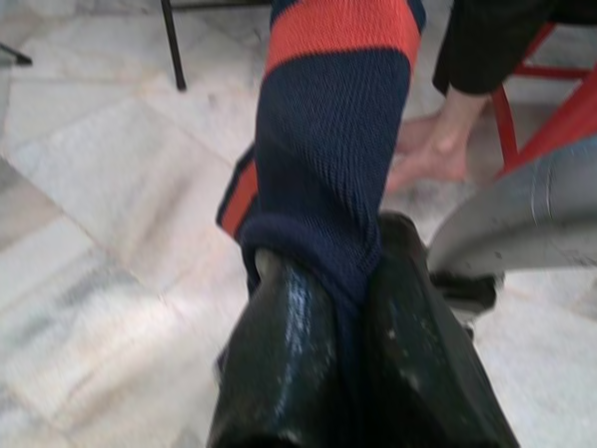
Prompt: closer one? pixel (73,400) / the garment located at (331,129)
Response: Depth-wise, of pixel (73,400) and the garment located at (331,129), the nearer is the garment located at (331,129).

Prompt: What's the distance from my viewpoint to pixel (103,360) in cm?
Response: Pixel (103,360) appears at a camera distance of 73.0 centimeters.

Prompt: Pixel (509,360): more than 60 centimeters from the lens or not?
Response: yes

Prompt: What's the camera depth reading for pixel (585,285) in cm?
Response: The camera sees pixel (585,285) at a depth of 80.4 centimeters.

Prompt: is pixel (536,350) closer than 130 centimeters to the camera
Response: yes

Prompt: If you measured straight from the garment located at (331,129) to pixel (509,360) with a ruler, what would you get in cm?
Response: As the crow flies, the garment located at (331,129) to pixel (509,360) is 81.3 centimeters.

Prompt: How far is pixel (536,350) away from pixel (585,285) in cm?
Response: The estimated distance from pixel (585,285) to pixel (536,350) is 18.4 centimeters.

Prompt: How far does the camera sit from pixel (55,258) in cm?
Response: The depth of pixel (55,258) is 80.9 centimeters.

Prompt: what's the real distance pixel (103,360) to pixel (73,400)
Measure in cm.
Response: The straight-line distance between pixel (103,360) and pixel (73,400) is 7.7 centimeters.

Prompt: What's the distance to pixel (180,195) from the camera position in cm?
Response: The range from the camera to pixel (180,195) is 87.3 centimeters.

